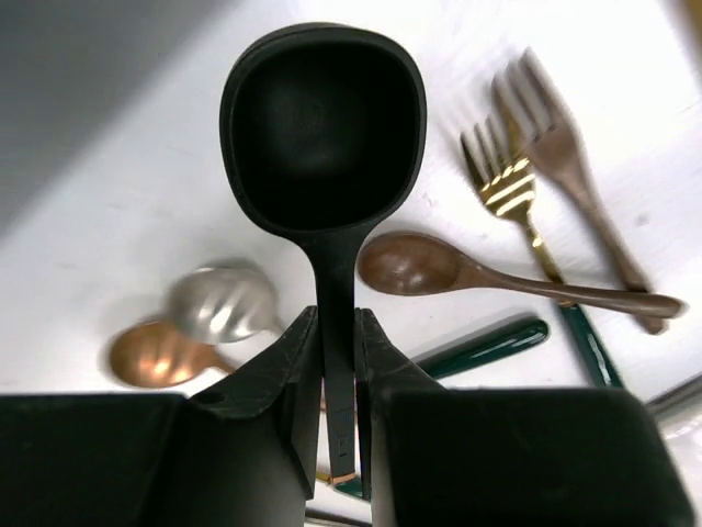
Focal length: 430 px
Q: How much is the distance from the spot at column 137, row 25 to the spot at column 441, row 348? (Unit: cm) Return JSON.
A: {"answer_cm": 19.9}
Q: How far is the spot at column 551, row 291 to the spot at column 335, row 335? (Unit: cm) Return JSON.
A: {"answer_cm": 12.8}
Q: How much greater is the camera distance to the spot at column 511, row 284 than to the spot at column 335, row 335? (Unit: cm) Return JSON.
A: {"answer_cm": 7.9}
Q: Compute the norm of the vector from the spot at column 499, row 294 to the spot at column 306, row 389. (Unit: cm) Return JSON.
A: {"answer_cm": 14.7}
